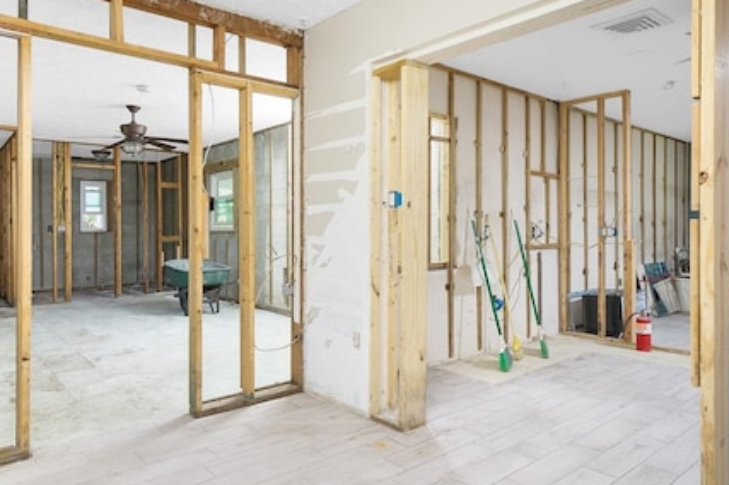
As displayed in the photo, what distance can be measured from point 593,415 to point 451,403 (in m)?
0.90

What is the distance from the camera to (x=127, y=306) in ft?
25.1

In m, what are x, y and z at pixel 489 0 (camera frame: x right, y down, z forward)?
(0.62, -1.22, 2.67)

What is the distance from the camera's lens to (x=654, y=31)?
411 cm

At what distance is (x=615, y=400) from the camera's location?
12.9 feet

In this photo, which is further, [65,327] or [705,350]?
[65,327]

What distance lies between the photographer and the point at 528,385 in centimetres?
426

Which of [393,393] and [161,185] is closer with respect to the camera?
[393,393]

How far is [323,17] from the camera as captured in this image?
11.7ft

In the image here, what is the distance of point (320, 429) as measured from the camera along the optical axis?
315 cm

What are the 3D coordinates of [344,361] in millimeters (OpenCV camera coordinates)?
(-153, 801, 3530)

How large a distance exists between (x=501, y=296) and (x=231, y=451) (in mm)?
3382

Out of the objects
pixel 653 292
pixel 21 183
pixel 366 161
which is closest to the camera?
pixel 21 183

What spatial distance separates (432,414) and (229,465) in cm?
142

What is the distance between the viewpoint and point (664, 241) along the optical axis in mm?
8913

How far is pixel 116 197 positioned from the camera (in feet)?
28.6

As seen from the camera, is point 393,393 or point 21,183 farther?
point 393,393

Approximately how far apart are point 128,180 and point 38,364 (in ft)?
21.2

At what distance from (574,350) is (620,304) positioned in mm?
1191

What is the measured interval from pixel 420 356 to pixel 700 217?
170cm

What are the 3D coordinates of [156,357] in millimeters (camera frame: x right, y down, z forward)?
(-1977, 1086, 4743)

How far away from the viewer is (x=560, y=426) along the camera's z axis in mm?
3391

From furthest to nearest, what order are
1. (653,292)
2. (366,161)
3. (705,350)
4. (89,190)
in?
1. (89,190)
2. (653,292)
3. (366,161)
4. (705,350)
